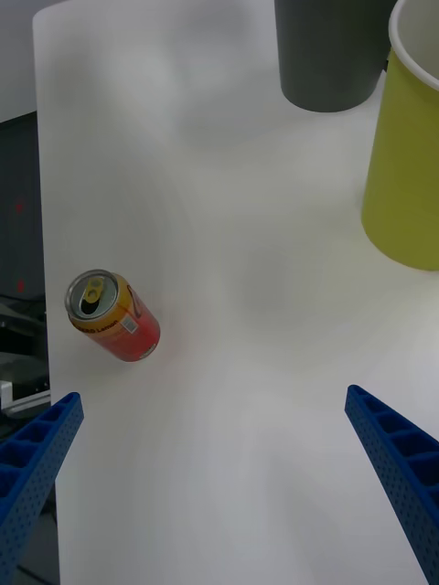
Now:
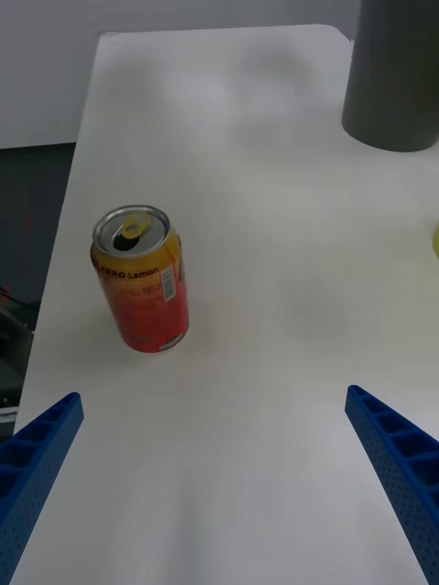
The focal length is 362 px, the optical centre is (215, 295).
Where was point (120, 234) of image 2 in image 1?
[84, 299]
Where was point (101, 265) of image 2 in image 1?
[77, 326]
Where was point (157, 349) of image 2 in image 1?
[138, 358]
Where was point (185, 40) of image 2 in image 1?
[116, 2]
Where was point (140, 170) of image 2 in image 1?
[99, 186]
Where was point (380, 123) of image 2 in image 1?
[311, 91]
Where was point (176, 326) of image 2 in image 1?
[147, 342]
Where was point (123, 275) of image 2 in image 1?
[93, 331]
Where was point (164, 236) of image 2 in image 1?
[116, 294]
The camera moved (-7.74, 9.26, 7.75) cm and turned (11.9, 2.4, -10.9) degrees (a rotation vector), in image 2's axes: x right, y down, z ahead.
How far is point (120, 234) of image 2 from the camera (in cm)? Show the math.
Match in image 1: (84, 299)
Lens distortion: small
Corrected for the turn = (84, 299) rotated by (-11.9, -2.4, 10.9) degrees = (59, 348)
Shift in y = 348 − 234 = 114 px
Pixels from centre = 348 − 295 = 53 px
Depth = (focal length × move down − pixels from centre × move ahead) / shift = (362 × 9.26 − 53 × 7.75) / 114 = (3352.12 − 410.75) / 114 = 2941.37 / 114 = 25.8 cm
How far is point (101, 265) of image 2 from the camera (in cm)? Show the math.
Match in image 1: (77, 326)
Lens distortion: small
Corrected for the turn = (77, 326) rotated by (-11.9, -2.4, 10.9) degrees = (44, 375)
Shift in y = 375 − 265 = 110 px
Pixels from centre = 375 − 295 = 80 px
Depth = (focal length × move down − pixels from centre × move ahead) / shift = (362 × 9.26 − 80 × 7.75) / 110 = (3352.12 − 620) / 110 = 2732.12 / 110 = 24.8 cm
